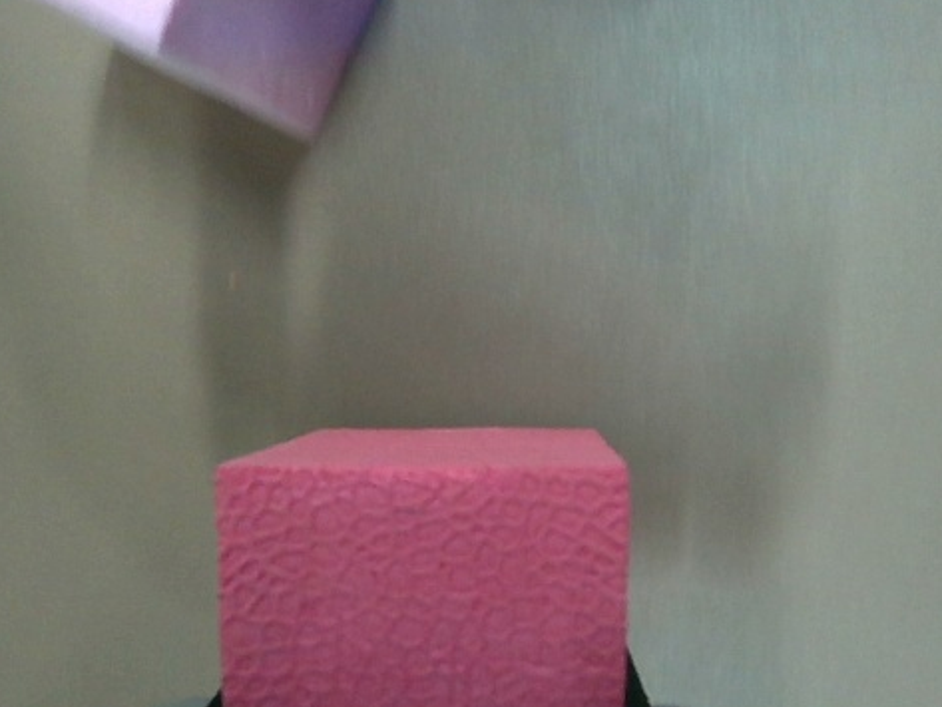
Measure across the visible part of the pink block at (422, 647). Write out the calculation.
Physical size ≈ 5.5 cm
Endpoints: (224, 647), (624, 647)
Apparent size = 624 - 224 = 400 px
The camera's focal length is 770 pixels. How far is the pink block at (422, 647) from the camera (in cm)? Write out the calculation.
Distance = focal length · physical size / apparent size = 770 · 5.5 / 400 = 10.6 cm
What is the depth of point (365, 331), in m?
0.18
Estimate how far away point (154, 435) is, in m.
0.20
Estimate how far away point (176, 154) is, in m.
0.19
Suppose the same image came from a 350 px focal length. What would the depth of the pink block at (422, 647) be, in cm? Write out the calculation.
Distance = focal length · physical size / apparent size = 350 · 5.5 / 400 = 4.8 cm
